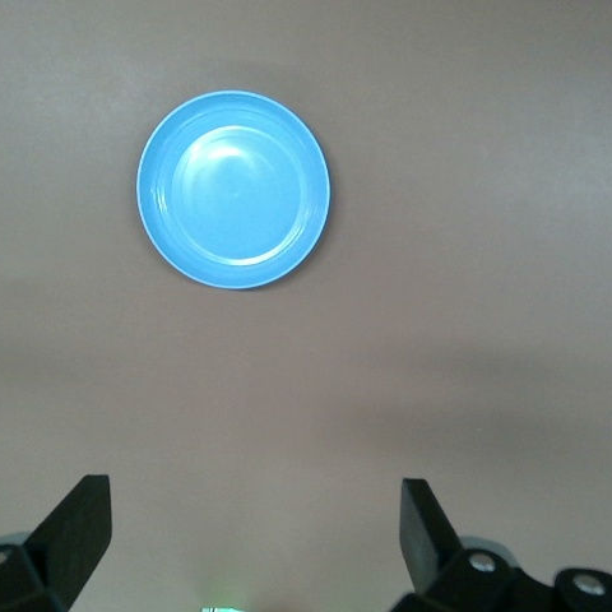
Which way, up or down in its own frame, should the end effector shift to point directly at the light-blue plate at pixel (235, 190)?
up
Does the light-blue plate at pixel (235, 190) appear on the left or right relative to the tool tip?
left
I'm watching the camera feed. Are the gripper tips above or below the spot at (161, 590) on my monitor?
above
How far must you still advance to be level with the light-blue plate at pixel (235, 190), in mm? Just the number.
378
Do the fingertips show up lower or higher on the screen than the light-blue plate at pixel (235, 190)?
lower
